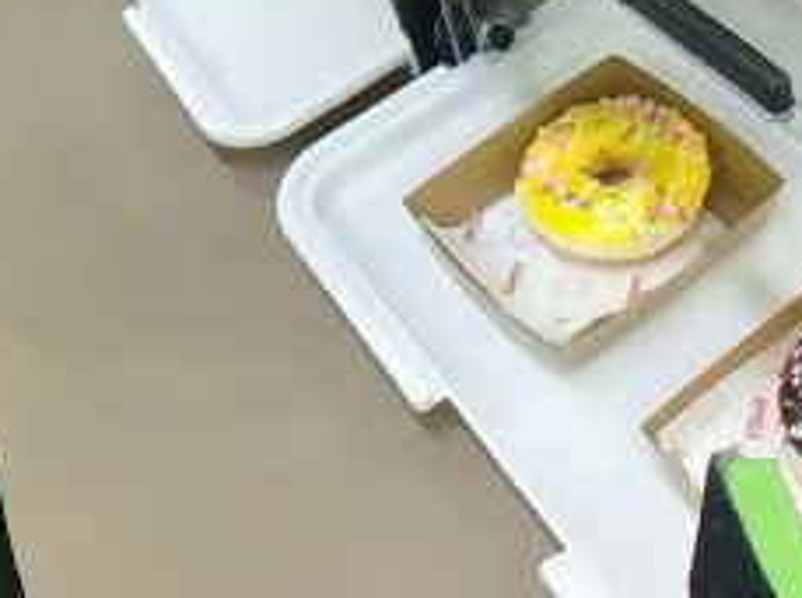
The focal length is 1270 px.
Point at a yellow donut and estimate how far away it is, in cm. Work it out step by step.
Position in the image: (614, 183)
Edge pixels: (520, 178), (709, 178)
Size in pixels = 709 - 520 = 189 px
True size ~ 9.3 cm
Depth = focal length * true size / size in pixels = 1270 * 9.3 / 189 = 62.5 cm
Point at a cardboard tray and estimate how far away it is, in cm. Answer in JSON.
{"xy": [474, 183], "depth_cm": 64.5}
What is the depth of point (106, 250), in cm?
73.1
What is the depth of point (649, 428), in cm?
51.3
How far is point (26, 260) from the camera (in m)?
0.75
